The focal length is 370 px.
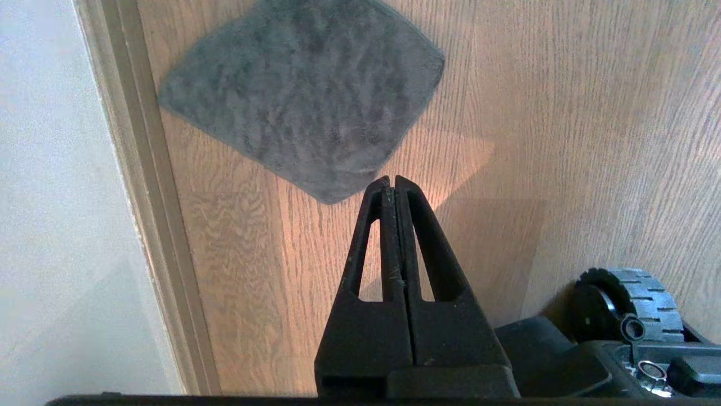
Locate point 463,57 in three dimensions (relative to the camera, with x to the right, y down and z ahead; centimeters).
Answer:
(11.9, -17.4, 41.9)

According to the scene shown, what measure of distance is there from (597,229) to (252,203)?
0.479 m

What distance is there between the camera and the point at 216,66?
0.421m

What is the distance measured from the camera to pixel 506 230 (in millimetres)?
512

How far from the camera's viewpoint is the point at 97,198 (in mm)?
368

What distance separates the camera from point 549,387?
0.356 metres

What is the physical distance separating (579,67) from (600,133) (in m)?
0.089

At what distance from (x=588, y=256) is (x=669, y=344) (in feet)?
0.556

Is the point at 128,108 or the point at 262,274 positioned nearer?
the point at 128,108

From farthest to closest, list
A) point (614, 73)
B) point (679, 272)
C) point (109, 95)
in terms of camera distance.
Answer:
point (679, 272) → point (614, 73) → point (109, 95)

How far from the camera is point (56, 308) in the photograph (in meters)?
0.327

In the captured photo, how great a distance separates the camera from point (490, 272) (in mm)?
542

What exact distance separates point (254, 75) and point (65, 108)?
0.604ft

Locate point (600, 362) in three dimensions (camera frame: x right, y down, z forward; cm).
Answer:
(22.7, 14.4, 34.4)

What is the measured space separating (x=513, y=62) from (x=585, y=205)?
0.724 feet

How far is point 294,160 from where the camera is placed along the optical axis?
0.470m

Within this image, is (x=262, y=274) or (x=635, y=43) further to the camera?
(x=262, y=274)

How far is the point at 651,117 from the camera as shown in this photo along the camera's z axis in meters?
0.443

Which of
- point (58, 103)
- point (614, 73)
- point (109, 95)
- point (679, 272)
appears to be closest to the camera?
point (58, 103)

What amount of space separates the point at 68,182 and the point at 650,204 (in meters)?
0.676

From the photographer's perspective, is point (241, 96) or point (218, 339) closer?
point (241, 96)

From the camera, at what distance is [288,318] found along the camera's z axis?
1.904ft

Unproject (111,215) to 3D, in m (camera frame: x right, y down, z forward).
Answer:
(-0.265, 0.005, 0.389)
